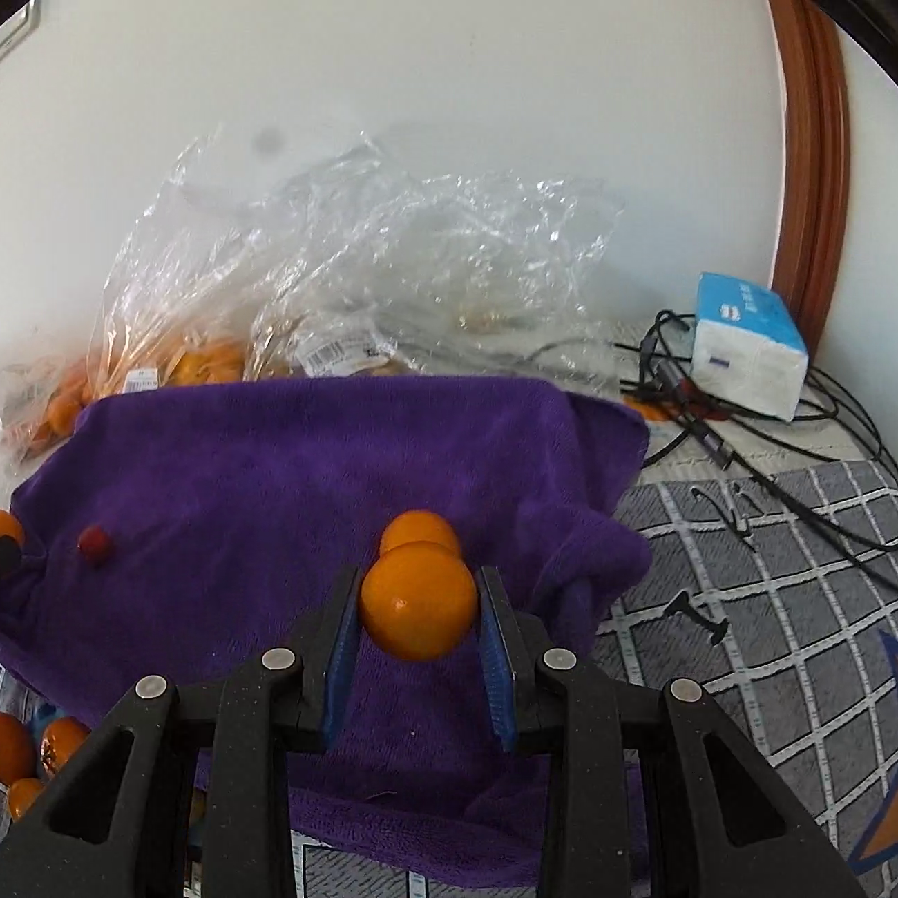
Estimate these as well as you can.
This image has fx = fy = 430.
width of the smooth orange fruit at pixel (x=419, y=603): 1in
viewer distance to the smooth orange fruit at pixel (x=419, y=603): 4in
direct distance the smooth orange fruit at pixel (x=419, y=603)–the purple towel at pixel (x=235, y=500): 6in
